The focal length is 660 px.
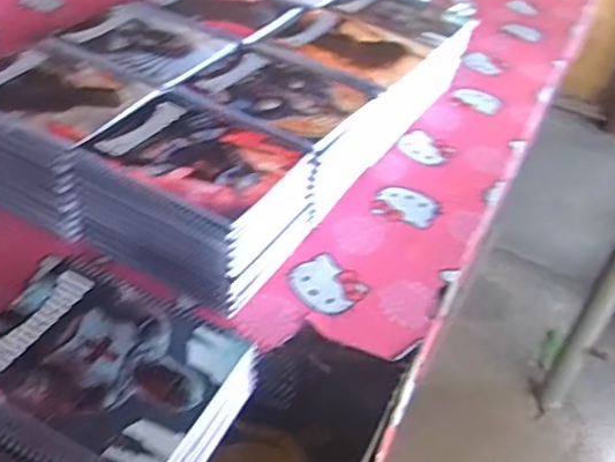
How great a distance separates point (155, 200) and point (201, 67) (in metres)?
0.280

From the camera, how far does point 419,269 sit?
2.518 ft

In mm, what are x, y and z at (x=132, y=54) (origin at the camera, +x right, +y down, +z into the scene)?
(-229, -230, 847)

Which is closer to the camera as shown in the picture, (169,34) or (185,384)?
(185,384)

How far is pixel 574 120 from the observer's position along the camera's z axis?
7.071ft

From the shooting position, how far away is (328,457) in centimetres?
57.8

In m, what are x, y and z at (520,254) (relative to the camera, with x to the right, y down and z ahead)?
(0.744, 0.081, 2.332)

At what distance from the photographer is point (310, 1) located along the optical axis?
101.7 centimetres

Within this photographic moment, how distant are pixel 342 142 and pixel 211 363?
350 mm

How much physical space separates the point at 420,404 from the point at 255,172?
1176mm

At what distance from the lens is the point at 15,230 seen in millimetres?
745

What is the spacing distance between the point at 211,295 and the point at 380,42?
47.6cm

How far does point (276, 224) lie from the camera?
690mm

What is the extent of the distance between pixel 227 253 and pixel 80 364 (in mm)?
167

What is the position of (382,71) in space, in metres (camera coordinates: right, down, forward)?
(0.100, -0.213, 0.873)

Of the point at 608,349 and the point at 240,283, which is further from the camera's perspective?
the point at 608,349

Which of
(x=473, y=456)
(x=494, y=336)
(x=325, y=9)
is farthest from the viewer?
(x=494, y=336)

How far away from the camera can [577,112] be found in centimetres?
213.0

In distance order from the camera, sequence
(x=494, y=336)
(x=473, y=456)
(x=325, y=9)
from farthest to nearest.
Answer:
1. (x=494, y=336)
2. (x=473, y=456)
3. (x=325, y=9)

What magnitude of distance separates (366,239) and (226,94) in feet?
0.793

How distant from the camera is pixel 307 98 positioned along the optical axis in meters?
0.798

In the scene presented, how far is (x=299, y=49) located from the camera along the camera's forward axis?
2.903ft

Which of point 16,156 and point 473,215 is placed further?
point 473,215
